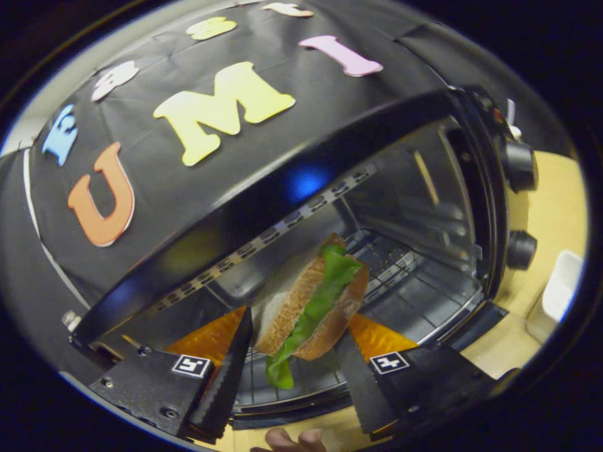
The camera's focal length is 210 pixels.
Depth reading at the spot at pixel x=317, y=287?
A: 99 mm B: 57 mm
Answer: A
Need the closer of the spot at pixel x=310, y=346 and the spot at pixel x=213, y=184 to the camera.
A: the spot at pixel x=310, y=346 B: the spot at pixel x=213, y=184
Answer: A
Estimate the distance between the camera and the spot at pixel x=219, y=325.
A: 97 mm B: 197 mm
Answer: A
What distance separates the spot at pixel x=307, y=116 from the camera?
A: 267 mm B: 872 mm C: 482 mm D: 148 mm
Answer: C
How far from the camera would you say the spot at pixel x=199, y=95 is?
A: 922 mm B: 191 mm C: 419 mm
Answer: C
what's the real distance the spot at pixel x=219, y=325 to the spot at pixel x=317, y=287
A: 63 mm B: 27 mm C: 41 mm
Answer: A
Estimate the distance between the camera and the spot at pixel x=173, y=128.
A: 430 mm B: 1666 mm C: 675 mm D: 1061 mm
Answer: A
